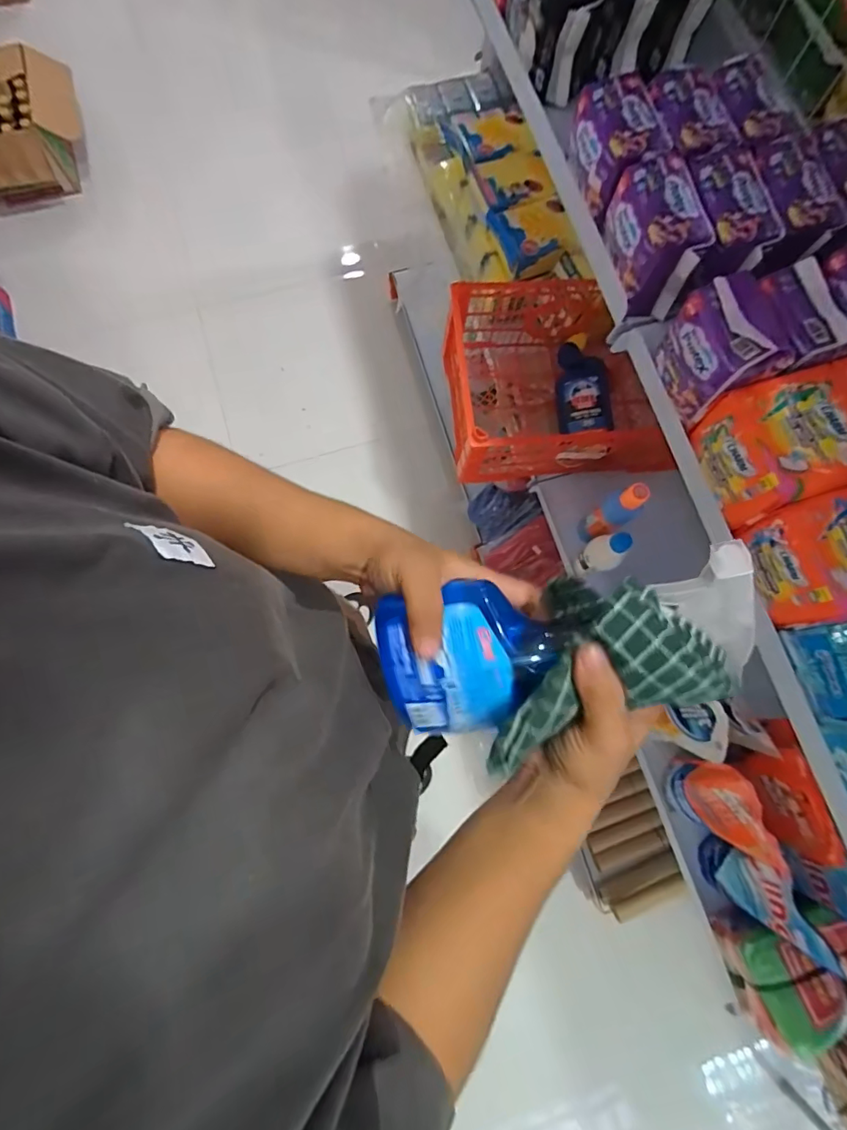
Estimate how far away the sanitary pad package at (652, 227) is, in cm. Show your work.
Edges: (662, 153), (662, 320)
Actual size: about 16.4 cm
Size in the image = 320 - 153 = 167 px
Focal length: about 490 px
Distance = focal length * actual size / size in the image = 490 * 16.4 / 167 = 48.1 cm
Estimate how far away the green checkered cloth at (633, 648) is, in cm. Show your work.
Edges: (487, 767), (735, 676)
Actual size: about 14.7 cm
Size in the image = sqrt((735 - 487)^2 + (767 - 676)^2) = 264 px
Distance = focal length * actual size / size in the image = 490 * 14.7 / 264 = 27.3 cm
